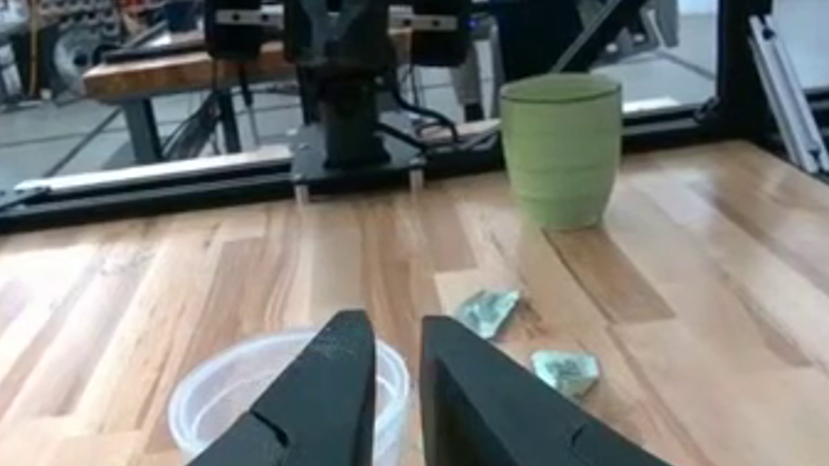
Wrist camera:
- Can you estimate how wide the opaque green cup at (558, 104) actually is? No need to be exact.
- roughly 8 cm
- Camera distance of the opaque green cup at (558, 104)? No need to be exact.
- roughly 57 cm
